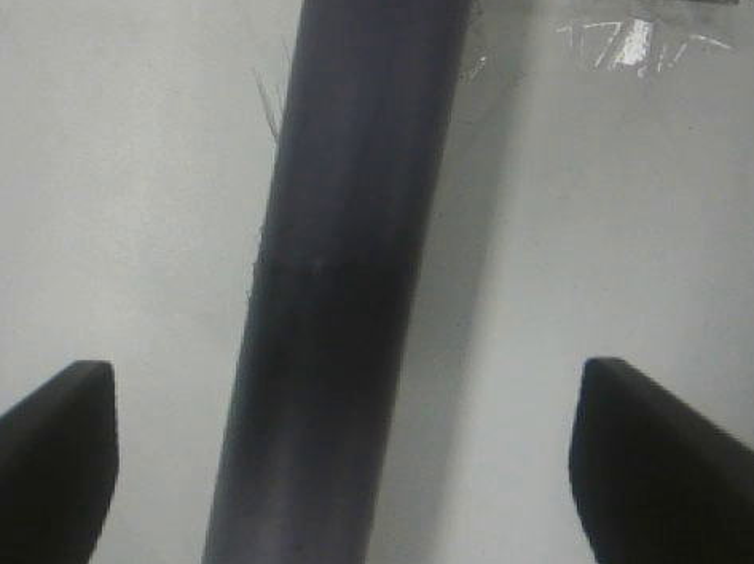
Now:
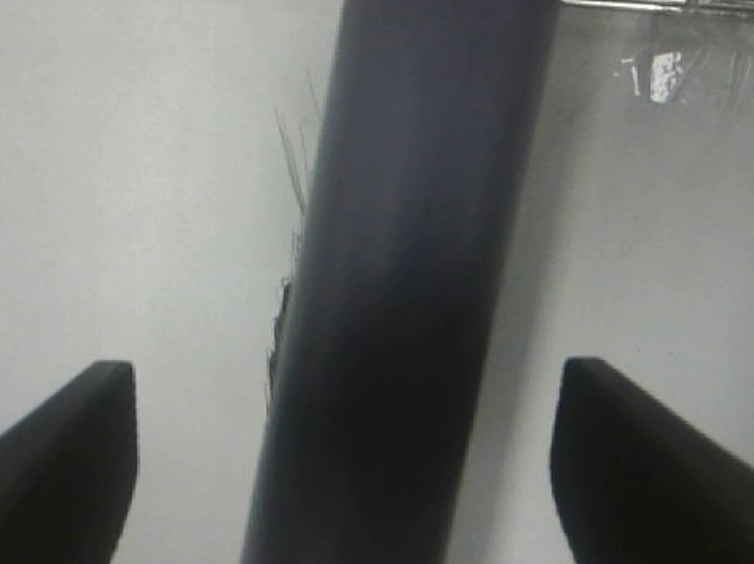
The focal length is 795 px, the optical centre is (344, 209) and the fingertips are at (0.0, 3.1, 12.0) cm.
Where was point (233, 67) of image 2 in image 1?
[217, 38]
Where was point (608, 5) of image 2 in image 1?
out of view
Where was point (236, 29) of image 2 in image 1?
[220, 7]
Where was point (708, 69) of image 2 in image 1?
[630, 39]
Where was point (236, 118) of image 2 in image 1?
[219, 83]
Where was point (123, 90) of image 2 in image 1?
[117, 61]
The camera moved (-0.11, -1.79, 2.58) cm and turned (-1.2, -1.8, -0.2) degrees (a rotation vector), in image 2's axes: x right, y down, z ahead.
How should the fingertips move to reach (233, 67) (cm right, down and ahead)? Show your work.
In image 1: (217, 38)
Lens distortion: small
With the camera's turn undone = (217, 38) rotated by (1.2, 1.8, 0.2) degrees = (243, 21)
Shift in y = 21 - 67 = -46 px
Pixels from centre = 21 - 209 = -188 px
Depth = (focal length * move down - pixels from centre * move ahead) / shift = (795 * (-1.79) - (-188) * 2.58) / (-46) = (-1423.05 - (-485.04)) / (-46) = -938.01 / (-46) = 20.4 cm
Right of the camera = (x - centre x) * depth / focal length = (233 - 344) * 20.4 / 795 = -2.8 cm
Down from the camera = (y - centre y) * depth / focal length = (67 - 209) * 20.4 / 795 = -3.6 cm
From the fingertips = (right, down, depth) - fingertips = (-2.8, -3.6, 20.4) - (0.0, 3.1, 12.0) = (-2.8, -6.7, 8.4) cm
Between the fingers? no
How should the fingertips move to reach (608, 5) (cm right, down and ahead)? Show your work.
In image 1: out of view, so can't triangulate
Depth ~ 18.9 cm
Right of the camera = (x - centre x) * depth / focal length = (608 - 344) * 18.9 / 795 = 6.3 cm
Down from the camera = (y - centre y) * depth / focal length = (5 - 209) * 18.9 / 795 = -4.8 cm
From the fingertips = (right, down, depth) - fingertips = (6.3, -4.8, 18.9) - (0.0, 3.1, 12.0) = (6.3, -7.9, 6.9) cm
Between the fingers? no
